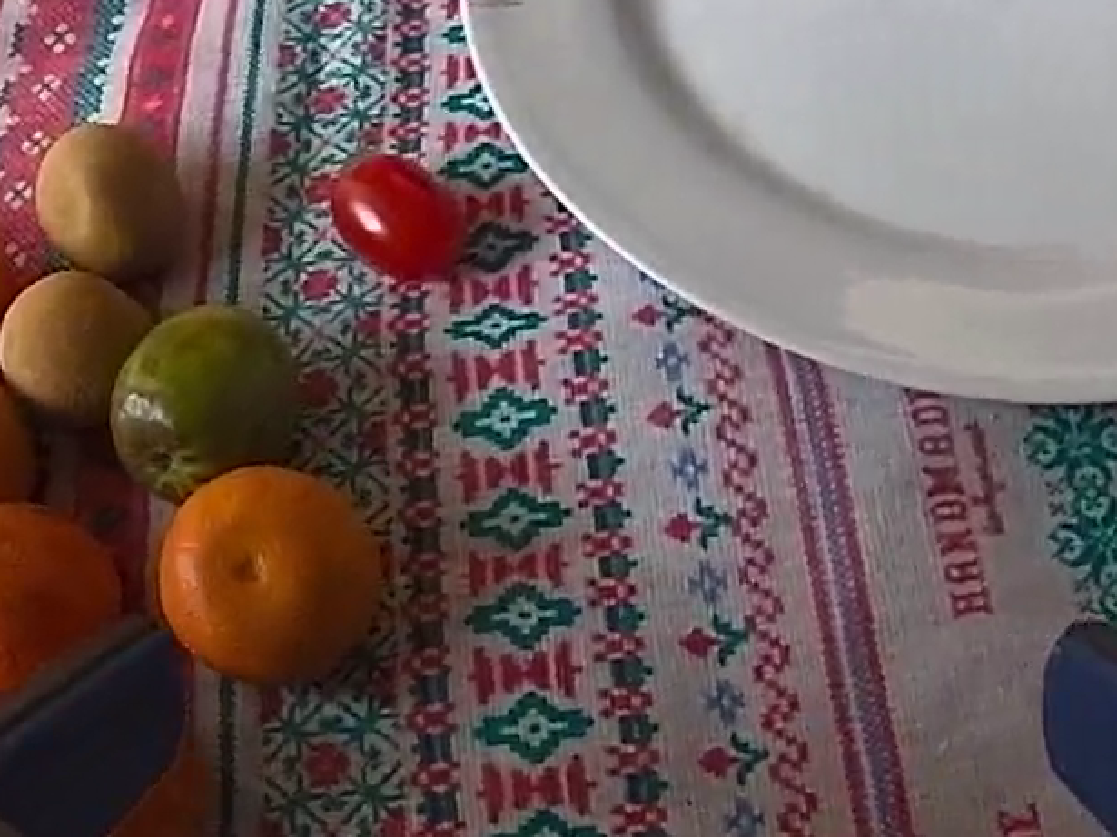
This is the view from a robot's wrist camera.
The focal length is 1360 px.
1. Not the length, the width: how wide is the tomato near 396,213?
2.6 cm
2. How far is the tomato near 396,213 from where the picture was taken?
23.4 cm
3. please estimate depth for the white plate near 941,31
26.4 cm
